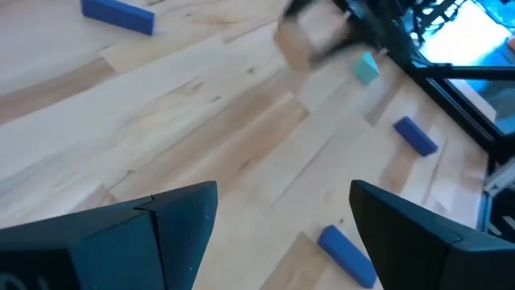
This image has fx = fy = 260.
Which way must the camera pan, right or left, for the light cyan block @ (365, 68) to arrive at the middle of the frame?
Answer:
right
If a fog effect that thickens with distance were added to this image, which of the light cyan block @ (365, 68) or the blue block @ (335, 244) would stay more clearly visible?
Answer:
the blue block
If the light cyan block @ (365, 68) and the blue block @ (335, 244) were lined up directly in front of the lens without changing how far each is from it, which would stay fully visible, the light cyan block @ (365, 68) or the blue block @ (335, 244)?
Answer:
the blue block
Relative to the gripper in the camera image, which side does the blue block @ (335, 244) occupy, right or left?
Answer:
right
